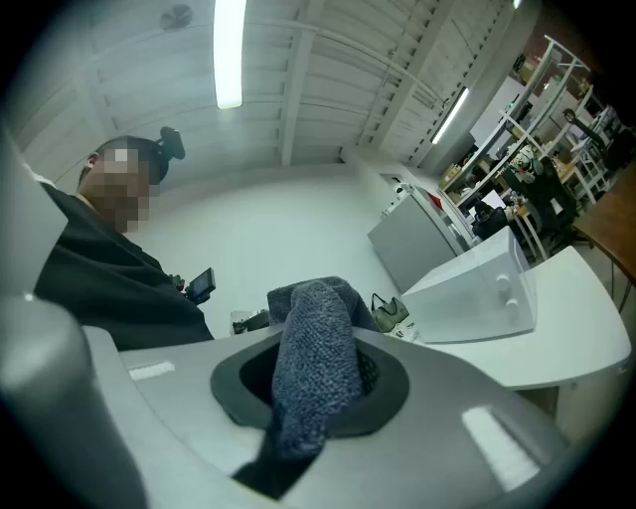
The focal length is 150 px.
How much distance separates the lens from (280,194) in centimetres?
142.1

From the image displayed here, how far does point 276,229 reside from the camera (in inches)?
47.99

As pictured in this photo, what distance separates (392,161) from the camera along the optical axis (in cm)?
200.4

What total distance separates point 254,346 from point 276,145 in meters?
1.993

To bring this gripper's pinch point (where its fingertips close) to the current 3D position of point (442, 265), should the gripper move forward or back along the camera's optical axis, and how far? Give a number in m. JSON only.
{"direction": "forward", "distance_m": 0.495}

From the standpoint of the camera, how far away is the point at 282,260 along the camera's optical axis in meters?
1.099

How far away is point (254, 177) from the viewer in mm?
1476

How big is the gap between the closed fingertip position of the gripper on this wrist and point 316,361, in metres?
0.050

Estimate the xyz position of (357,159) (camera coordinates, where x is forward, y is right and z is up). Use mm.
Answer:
(1801, 540, 1205)

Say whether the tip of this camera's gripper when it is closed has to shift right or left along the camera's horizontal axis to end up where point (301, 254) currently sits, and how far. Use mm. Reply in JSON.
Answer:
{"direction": "left", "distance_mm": 111}

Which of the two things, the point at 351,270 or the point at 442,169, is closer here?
the point at 351,270

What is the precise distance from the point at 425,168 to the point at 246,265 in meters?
4.108

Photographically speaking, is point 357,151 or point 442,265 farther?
point 357,151

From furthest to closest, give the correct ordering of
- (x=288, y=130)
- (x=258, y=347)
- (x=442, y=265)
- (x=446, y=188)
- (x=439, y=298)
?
(x=446, y=188), (x=288, y=130), (x=442, y=265), (x=439, y=298), (x=258, y=347)

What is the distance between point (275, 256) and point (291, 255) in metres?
0.120

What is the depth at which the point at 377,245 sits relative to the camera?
1185 mm

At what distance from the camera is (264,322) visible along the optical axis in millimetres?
238

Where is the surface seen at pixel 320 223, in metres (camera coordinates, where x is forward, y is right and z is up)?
(1.350, 0.033, 0.241)

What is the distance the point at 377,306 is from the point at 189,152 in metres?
2.263

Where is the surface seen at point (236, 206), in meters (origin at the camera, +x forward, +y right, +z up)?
(1.244, -0.733, 0.395)

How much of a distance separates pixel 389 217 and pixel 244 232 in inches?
44.47

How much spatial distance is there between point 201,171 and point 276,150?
0.910m

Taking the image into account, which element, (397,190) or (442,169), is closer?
(397,190)

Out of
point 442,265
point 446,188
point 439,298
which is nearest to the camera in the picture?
point 439,298

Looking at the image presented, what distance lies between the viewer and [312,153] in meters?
1.866

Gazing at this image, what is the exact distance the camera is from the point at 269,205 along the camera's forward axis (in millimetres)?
1327

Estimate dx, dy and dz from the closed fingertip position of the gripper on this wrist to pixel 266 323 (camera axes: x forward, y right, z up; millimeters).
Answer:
(129, -79, -74)
